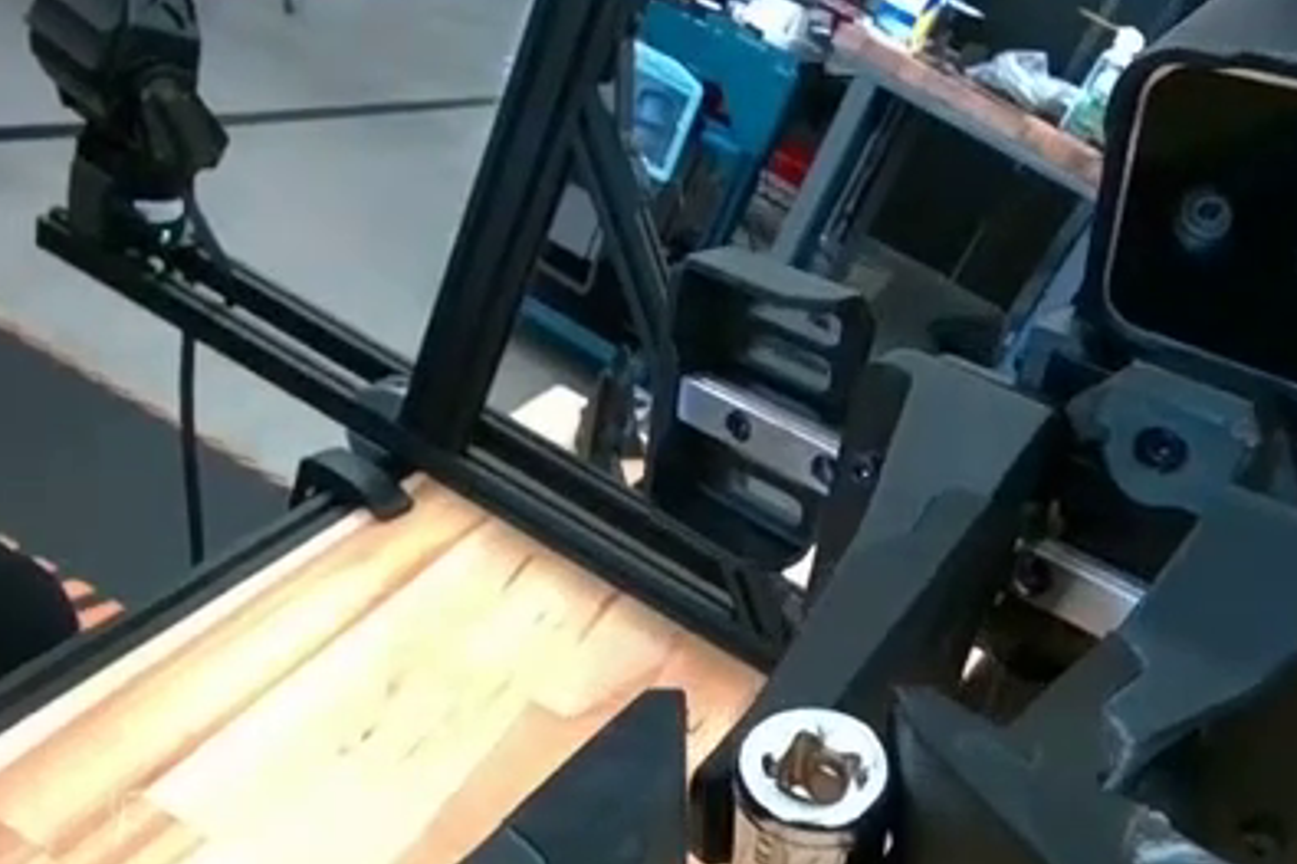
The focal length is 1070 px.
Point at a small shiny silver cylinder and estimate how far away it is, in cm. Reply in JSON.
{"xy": [812, 757], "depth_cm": 10.4}
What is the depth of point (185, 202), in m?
0.654
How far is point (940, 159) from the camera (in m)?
2.925
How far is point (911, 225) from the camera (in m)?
3.046
